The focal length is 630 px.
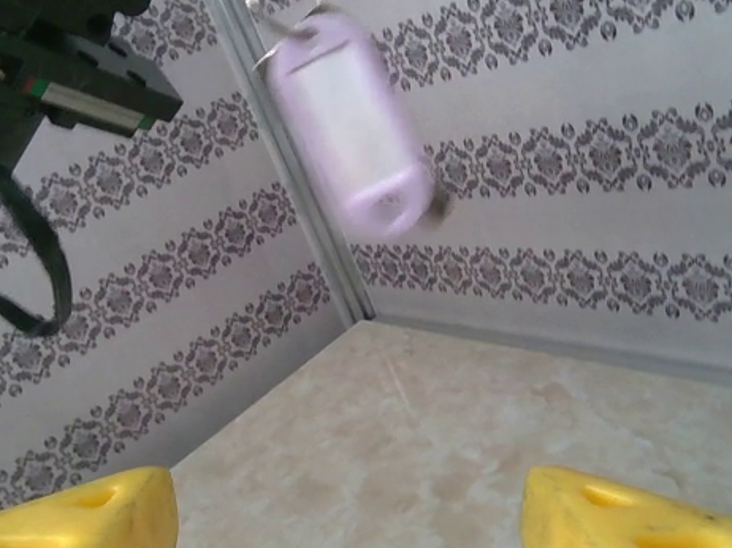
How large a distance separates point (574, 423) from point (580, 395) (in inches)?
1.64

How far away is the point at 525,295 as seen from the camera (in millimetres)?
725

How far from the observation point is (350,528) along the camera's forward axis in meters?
0.560

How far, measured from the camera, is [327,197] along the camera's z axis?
0.903 metres

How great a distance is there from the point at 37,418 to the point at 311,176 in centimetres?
46.7

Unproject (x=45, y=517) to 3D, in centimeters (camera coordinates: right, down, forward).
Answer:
(-3.9, 2.9, 7.4)

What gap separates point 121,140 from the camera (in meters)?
0.748

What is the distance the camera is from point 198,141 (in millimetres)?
811

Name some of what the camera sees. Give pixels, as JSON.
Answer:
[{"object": "pale key", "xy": [352, 137]}]

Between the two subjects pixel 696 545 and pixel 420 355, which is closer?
pixel 696 545

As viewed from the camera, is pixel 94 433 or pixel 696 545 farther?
pixel 94 433

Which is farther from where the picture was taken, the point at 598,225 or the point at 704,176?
the point at 598,225

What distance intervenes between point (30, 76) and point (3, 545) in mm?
124

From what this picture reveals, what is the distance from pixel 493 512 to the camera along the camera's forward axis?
51.7 centimetres

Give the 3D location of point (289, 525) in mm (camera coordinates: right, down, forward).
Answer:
(-74, 239, 594)

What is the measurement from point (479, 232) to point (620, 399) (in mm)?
244

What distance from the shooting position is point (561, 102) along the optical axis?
22.33 inches

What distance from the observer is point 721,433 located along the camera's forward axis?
1.653 feet
